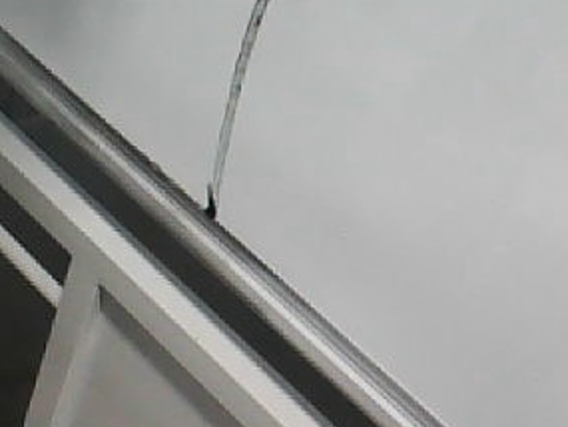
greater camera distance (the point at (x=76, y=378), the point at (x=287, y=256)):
The point at (x=76, y=378).
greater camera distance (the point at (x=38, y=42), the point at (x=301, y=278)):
The point at (x=38, y=42).
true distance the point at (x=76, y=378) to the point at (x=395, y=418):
20.2 cm.
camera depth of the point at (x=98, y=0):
39.1 cm.
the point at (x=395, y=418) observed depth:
35.3 cm.
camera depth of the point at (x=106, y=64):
40.1 cm.
